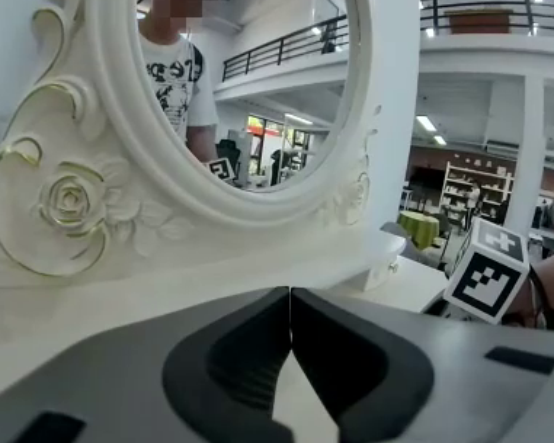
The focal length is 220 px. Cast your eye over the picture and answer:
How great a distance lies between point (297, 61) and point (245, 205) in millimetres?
4247

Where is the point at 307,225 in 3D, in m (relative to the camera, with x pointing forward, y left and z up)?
(0.422, -0.058, -0.009)

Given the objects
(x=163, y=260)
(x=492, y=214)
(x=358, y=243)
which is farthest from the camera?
(x=492, y=214)

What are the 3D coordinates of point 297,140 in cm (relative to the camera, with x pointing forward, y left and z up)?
(435.5, -41.9, 169.5)

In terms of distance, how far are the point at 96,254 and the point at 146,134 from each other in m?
0.133

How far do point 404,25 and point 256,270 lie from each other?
3.239 ft

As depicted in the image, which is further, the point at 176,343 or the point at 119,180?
the point at 119,180

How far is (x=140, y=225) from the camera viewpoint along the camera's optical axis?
22.4 centimetres

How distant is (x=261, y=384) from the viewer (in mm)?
91

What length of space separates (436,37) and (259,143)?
12.148ft

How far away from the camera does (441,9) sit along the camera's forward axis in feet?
5.608

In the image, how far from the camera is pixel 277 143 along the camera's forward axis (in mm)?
4485

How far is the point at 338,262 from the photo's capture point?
369 mm

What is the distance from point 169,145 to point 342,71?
3617mm

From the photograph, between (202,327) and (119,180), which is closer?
(202,327)

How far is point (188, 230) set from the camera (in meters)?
0.266

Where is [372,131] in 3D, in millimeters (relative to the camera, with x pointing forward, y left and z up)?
(470, -232, 213)

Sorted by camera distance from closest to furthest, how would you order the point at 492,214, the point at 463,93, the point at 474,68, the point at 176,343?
the point at 176,343 < the point at 474,68 < the point at 463,93 < the point at 492,214

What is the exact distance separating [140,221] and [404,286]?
539 mm

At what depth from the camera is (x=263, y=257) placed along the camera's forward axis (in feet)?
1.162

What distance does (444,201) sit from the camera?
505.9 centimetres

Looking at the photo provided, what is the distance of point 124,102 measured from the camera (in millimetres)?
159

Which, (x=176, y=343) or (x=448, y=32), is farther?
(x=448, y=32)
